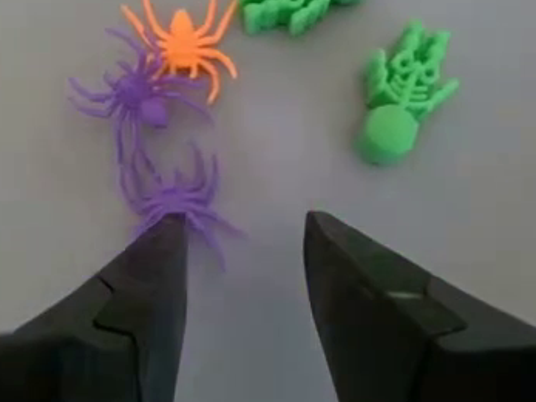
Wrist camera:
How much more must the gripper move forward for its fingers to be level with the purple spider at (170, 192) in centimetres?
~1.4 centimeters

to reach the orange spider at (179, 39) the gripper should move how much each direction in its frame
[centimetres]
1.6 centimeters to the left, 3.8 centimeters up, 3.4 centimeters forward

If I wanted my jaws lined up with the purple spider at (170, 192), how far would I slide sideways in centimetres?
1.8 centimeters to the left

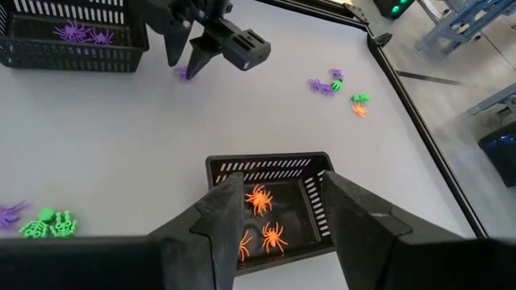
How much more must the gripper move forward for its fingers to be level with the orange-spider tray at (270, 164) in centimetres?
~17.4 centimeters

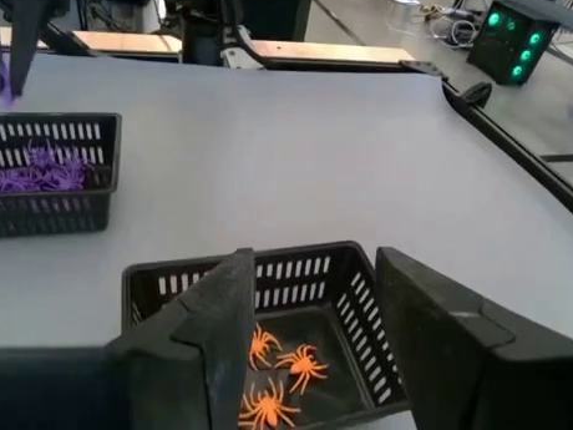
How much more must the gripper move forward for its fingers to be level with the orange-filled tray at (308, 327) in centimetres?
~13.5 centimeters

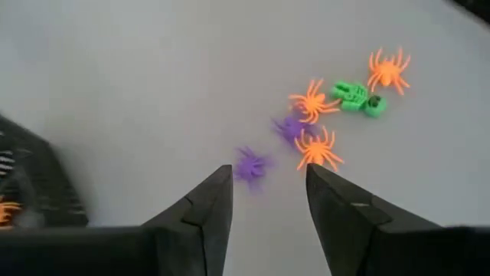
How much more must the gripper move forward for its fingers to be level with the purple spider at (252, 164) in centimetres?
~5.8 centimeters

